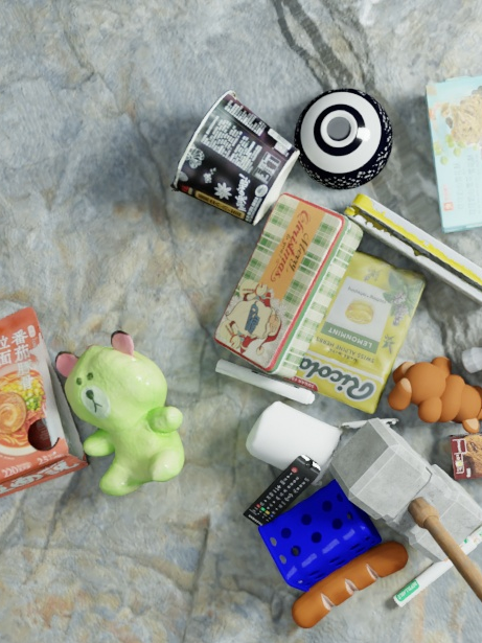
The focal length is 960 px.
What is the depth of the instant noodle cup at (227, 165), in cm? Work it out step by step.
Edge pixels: (233, 92), (182, 193)
True span ~ 13.5 cm
Span in the image = sqrt((233 - 182)**2 + (193 - 92)**2) = 113 px
Distance from the camera = focal length * true span / span in the image = 960 * 13.5 / 113 = 114.7 cm
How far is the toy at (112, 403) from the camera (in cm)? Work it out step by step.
Edge pixels: (113, 333), (169, 480)
True span ~ 19.6 cm
Span in the image = sqrt((169 - 113)**2 + (480 - 333)**2) = 157 px
Distance from the camera = focal length * true span / span in the image = 960 * 19.6 / 157 = 119.8 cm
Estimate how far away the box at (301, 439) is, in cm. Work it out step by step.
Edge pixels: (253, 424), (331, 457)
True span ~ 10.2 cm
Span in the image = sqrt((331 - 253)**2 + (457 - 424)**2) = 85 px
Distance from the camera = focal length * true span / span in the image = 960 * 10.2 / 85 = 115.2 cm
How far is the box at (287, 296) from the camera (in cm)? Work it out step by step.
Edge pixels: (326, 208), (250, 364)
True span ~ 20.8 cm
Span in the image = sqrt((326 - 250)**2 + (364 - 208)**2) = 174 px
Distance from the camera = focal length * true span / span in the image = 960 * 20.8 / 174 = 114.8 cm
